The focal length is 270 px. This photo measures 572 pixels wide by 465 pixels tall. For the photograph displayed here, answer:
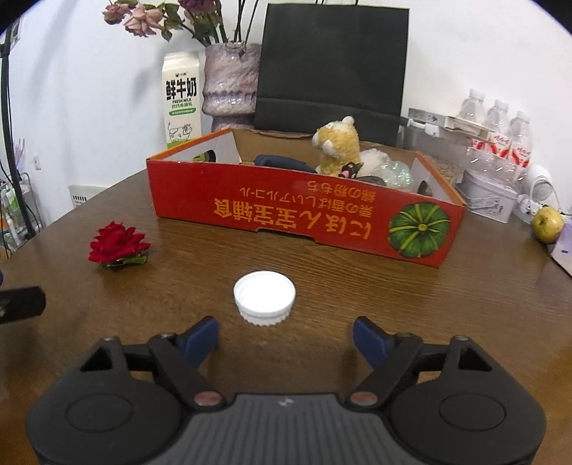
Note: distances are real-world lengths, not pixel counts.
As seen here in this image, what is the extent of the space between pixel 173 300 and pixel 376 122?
0.387 metres

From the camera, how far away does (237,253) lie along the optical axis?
0.238 m

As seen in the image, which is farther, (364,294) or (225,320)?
(364,294)

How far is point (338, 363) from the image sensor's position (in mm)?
151

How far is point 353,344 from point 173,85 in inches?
19.52

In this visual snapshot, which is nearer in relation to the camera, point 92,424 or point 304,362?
point 92,424

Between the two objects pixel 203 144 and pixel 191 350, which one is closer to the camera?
pixel 191 350

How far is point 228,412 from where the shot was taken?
0.051 meters

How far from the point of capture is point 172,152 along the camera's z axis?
28.5 centimetres

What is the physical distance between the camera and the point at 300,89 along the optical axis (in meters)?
0.388

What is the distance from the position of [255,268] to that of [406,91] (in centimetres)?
47.1

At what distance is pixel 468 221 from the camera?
0.345 m

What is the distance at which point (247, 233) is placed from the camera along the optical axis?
265mm

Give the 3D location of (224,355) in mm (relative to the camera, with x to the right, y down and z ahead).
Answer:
(-38, 59, 152)

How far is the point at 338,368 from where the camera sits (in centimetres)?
14.8

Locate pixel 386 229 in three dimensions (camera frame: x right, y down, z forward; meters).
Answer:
(0.089, -0.025, 0.227)

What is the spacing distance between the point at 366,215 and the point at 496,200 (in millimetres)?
327
